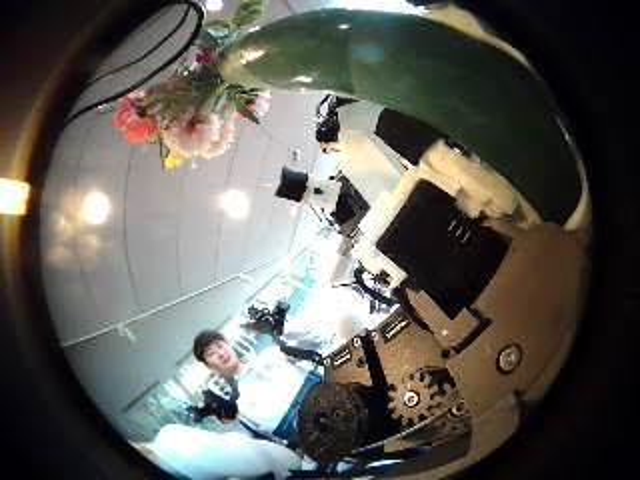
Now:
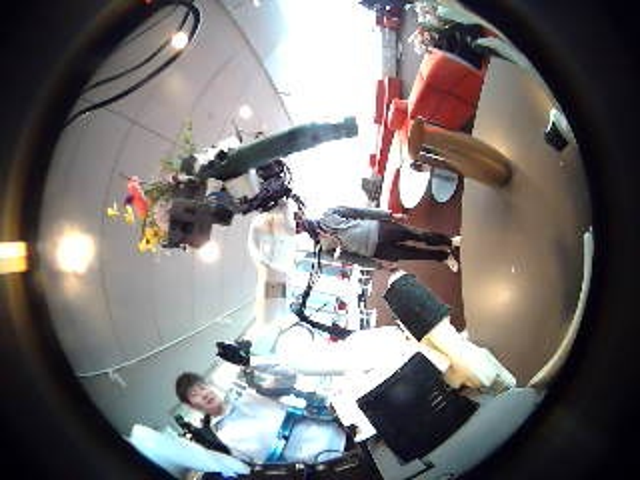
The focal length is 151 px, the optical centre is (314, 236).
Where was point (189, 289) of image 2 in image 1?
[214, 241]
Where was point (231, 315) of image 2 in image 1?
[252, 271]
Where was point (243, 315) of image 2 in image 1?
[263, 270]
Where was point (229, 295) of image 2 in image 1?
[252, 250]
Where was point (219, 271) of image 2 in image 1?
[245, 225]
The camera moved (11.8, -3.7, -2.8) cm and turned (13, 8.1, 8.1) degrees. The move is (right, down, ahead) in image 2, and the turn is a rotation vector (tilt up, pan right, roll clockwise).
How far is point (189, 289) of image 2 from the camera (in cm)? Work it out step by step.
Same point in image 1: (214, 241)
Lens distortion: too large to triangulate
Depth by eye ≈ 154.8 cm
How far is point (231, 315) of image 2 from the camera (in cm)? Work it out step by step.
Same point in image 1: (252, 271)
Lens distortion: too large to triangulate
Depth by eye ≈ 242.6 cm
